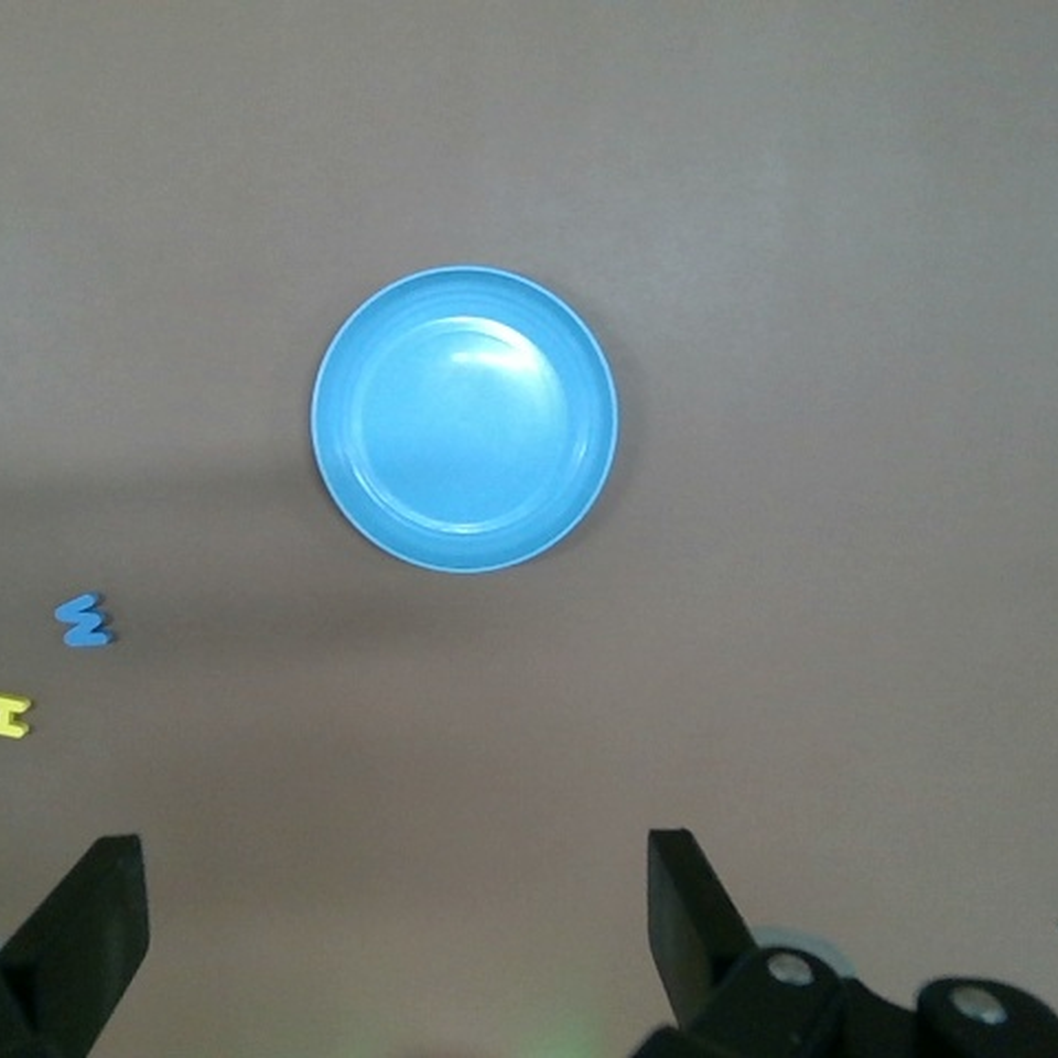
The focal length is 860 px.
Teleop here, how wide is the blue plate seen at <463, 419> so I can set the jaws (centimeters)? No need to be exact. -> 20 cm
